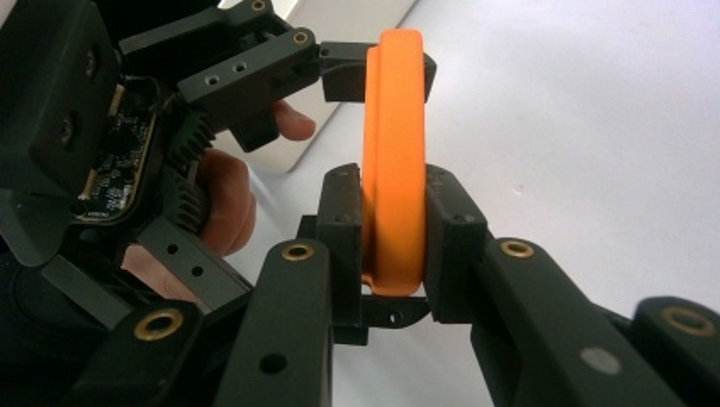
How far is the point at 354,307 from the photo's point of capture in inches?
3.08

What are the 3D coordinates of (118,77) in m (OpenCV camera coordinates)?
(-0.079, -0.041, 0.120)

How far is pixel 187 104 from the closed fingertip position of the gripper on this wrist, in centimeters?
7.8

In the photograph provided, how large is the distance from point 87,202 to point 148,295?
33mm

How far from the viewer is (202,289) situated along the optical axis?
0.104m

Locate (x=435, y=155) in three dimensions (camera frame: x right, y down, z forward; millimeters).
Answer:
(55, -35, 268)

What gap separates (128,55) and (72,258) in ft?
0.237

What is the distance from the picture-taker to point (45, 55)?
0.303ft

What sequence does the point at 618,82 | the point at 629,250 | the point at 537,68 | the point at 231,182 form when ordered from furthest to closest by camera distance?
1. the point at 537,68
2. the point at 618,82
3. the point at 629,250
4. the point at 231,182

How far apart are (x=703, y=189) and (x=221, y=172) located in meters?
0.233

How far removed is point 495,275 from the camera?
0.068 meters

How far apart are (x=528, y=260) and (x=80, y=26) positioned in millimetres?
127

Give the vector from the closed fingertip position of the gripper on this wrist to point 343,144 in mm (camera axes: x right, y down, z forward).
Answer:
(-22, -57, 207)

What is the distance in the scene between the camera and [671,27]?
20.9 centimetres

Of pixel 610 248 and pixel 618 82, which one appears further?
pixel 618 82

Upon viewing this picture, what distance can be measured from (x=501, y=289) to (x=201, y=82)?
0.114 m

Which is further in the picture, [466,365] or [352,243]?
[466,365]

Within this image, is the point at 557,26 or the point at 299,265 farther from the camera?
the point at 557,26

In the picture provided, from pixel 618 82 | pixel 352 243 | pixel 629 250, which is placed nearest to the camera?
pixel 352 243

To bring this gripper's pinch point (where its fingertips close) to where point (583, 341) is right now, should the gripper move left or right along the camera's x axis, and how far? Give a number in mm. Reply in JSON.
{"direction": "right", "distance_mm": 21}

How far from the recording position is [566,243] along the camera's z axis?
207 mm

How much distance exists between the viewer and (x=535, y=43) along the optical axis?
0.250 meters

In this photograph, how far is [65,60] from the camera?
9.5cm

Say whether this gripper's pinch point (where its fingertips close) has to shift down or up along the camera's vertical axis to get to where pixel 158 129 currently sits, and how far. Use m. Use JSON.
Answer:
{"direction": "up", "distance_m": 0.030}

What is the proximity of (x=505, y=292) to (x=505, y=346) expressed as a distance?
0.011 metres

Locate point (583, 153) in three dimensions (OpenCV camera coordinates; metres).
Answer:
(0.131, -0.029, 0.215)

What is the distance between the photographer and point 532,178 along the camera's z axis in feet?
0.744
